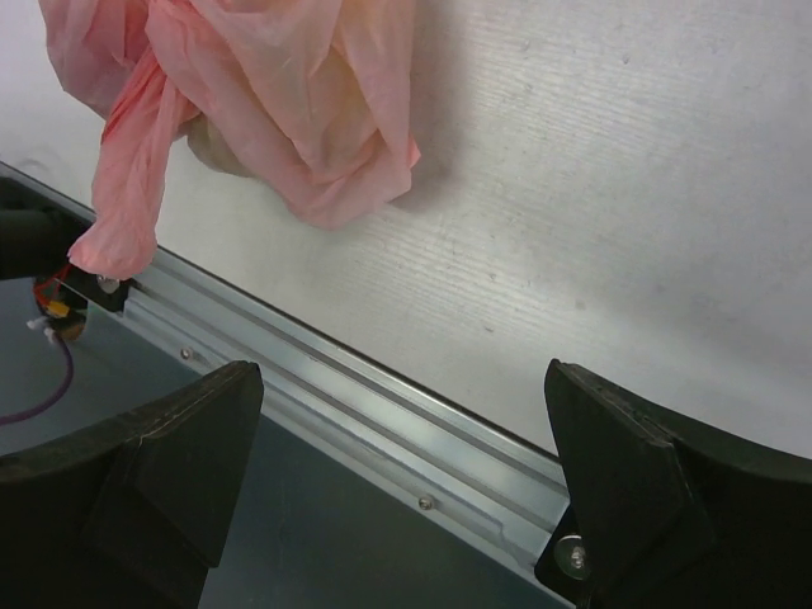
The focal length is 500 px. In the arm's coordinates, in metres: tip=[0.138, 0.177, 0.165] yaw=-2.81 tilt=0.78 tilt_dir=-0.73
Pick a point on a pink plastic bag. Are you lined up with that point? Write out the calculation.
Pink plastic bag: pixel (297, 83)
Spot straight below the gripper: (520, 282)
Offset right in the image ≈ -0.087 m
Offset up in the image ≈ 0.101 m
Image right, in the arm's axes = (cos(yaw), sin(yaw)) = (cos(-2.81), sin(-2.81)) = (-0.946, -0.326)
Image up, in the arm's axes = (-sin(yaw), cos(yaw)) = (0.326, -0.946)
Move = offset right × image right + offset up × image up = -0.087 × (-0.946, -0.326) + 0.101 × (0.326, -0.946) = (0.115, -0.067) m
New position = tip + move = (0.138, 0.177) + (0.115, -0.067) = (0.253, 0.110) m
Length of the move = √(0.115² + (-0.067)²) = 0.133 m
Lined up (within 0.02 m)? 0.133 ≥ 0.02, so no
